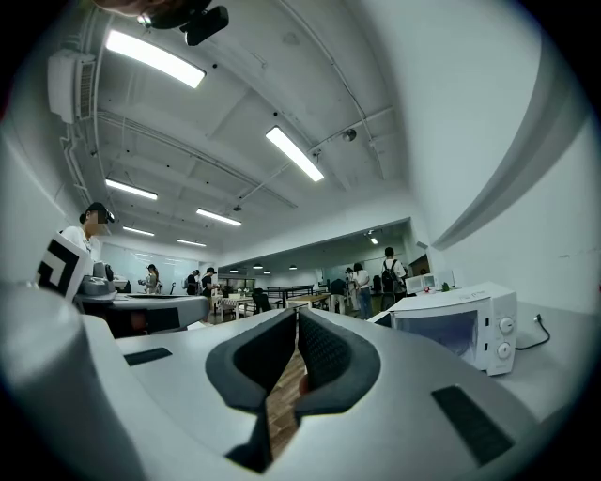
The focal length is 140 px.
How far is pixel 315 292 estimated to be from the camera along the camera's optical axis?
4.427 m

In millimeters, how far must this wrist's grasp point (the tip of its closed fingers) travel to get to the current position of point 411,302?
635

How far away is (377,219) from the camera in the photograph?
2.722 m

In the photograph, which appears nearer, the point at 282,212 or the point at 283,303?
the point at 283,303

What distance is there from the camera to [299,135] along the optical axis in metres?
2.068

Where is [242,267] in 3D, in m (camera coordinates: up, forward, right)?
(-1.196, 5.256, -2.172)

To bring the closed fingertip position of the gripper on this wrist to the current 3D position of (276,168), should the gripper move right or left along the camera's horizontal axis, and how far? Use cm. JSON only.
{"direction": "left", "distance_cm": 45.3}

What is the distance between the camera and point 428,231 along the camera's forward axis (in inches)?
75.06

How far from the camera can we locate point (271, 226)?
4642 millimetres

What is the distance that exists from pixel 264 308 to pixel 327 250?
2.904m

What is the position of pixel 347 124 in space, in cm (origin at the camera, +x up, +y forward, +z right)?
(171.4, 178.3, 75.3)

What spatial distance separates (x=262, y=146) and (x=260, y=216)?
2.910 metres

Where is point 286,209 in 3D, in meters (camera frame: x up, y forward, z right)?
(0.863, 4.395, -0.370)

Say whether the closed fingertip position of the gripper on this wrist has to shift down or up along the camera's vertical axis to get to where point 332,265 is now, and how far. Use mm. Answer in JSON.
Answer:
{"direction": "down", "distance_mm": 953}

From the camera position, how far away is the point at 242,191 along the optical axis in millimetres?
3580

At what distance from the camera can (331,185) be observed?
10.810 feet

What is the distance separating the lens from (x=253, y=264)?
5.277m

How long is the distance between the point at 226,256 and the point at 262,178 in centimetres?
459.4

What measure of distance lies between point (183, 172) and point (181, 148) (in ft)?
3.181

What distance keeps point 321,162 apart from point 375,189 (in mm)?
1386

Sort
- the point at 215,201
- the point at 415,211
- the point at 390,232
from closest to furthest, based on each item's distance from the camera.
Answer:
the point at 415,211, the point at 215,201, the point at 390,232

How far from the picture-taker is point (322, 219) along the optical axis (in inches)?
139.95

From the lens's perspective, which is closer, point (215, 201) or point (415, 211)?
point (415, 211)

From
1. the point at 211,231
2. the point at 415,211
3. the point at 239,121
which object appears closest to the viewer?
the point at 239,121

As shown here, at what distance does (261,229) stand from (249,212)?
29.20 inches

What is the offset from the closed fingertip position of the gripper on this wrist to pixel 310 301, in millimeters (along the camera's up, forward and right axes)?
(-1472, 3074, 282)
